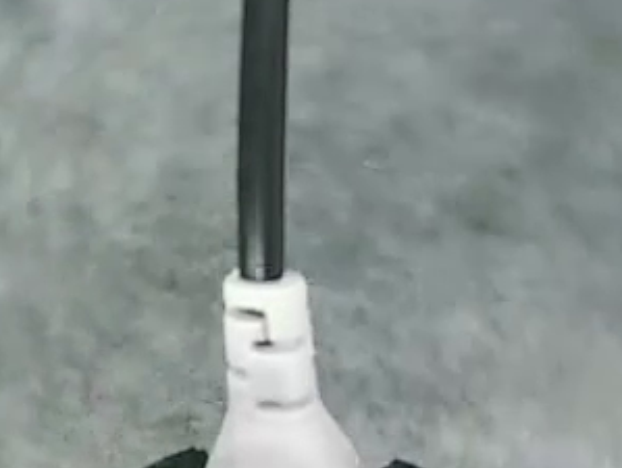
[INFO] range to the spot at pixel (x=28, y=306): 18 cm
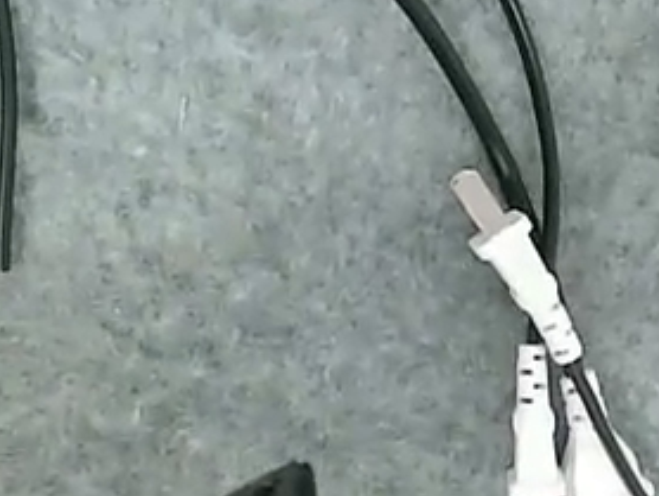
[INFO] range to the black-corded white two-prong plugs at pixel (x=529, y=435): 26 cm
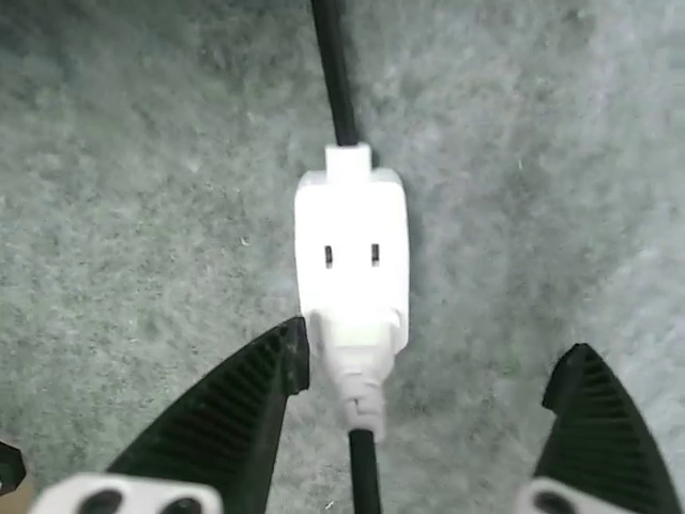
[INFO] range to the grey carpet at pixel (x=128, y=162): 13 cm
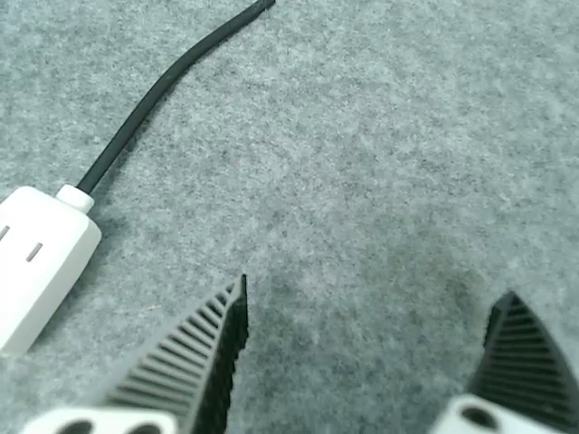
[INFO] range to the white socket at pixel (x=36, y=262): 13 cm
